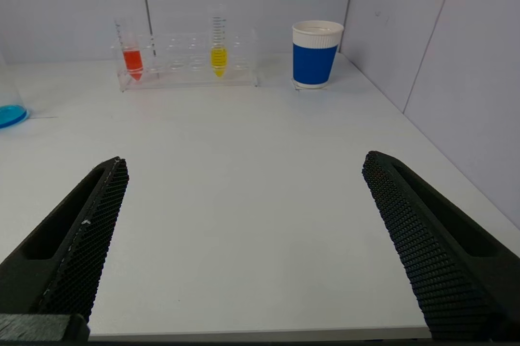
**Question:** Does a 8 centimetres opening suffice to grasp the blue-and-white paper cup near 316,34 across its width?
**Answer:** Yep.

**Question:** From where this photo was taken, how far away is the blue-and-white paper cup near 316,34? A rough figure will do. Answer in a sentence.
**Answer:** The distance from the camera to the blue-and-white paper cup near 316,34 is 45 centimetres.

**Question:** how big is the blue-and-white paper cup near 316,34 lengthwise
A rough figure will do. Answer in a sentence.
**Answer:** In real life, the blue-and-white paper cup near 316,34 is about 11 centimetres long.

